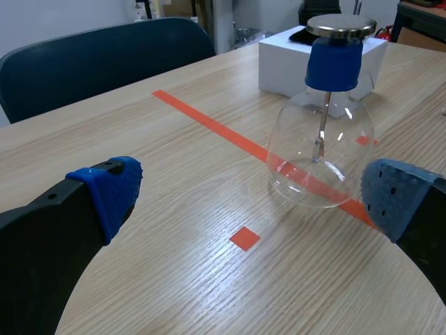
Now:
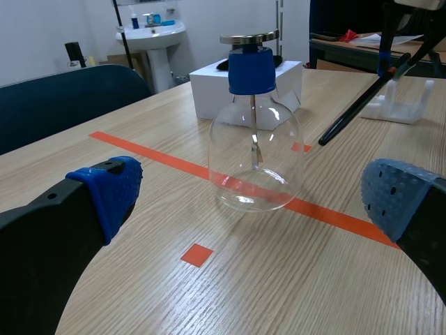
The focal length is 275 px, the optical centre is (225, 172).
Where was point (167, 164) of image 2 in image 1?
[225, 137]
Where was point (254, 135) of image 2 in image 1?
[321, 131]
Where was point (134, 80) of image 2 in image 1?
[199, 37]
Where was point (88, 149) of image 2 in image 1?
[150, 108]
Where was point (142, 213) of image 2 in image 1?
[197, 186]
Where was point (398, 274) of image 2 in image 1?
out of view
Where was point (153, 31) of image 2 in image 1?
out of view
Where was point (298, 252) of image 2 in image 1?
[344, 256]
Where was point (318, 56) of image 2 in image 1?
[405, 23]
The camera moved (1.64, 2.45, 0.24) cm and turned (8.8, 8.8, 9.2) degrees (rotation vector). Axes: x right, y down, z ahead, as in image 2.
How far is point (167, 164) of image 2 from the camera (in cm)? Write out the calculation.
In image 1: (225, 137)
Lens distortion: small
With the camera's turn undone = (225, 137) rotated by (-8.8, -8.8, -9.2) degrees = (180, 183)
Parallax in y = 183 − 164 = 19 px
Pixels from centre = 183 − 172 = 11 px
Depth = (focal length × move down − pixels from centre × move ahead) ÷ parallax = (275 × 2.45 − 11 × 0.24) ÷ 19 = (673.75 − 2.64) ÷ 19 = 671.11 ÷ 19 = 35.3 cm
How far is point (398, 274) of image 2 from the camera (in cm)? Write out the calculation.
In image 1: out of view, so can't triangulate
Depth by eye ≈ 19.5 cm
